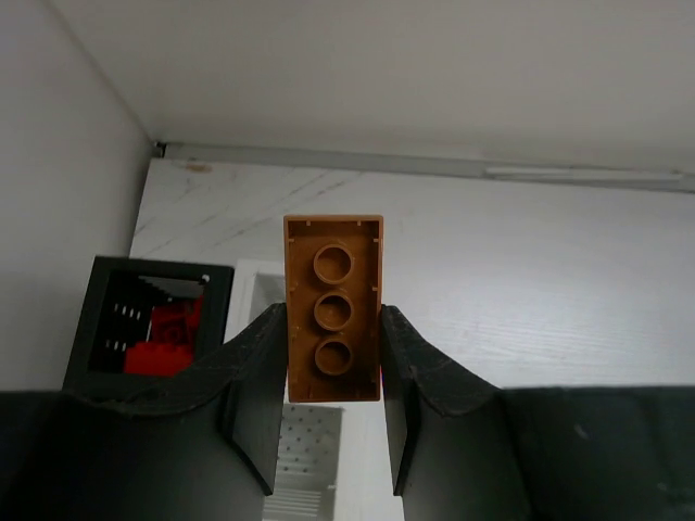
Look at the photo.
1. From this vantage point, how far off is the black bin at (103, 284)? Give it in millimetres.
About 316 millimetres from the camera.
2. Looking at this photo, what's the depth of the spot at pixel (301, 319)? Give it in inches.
Its depth is about 5.6 inches.
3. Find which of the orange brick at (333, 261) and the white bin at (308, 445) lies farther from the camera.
That would be the white bin.
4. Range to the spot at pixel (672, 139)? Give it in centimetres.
Depth: 44.7 centimetres.
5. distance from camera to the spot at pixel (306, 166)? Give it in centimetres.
50.3 centimetres from the camera.
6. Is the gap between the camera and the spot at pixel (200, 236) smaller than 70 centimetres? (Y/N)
Y
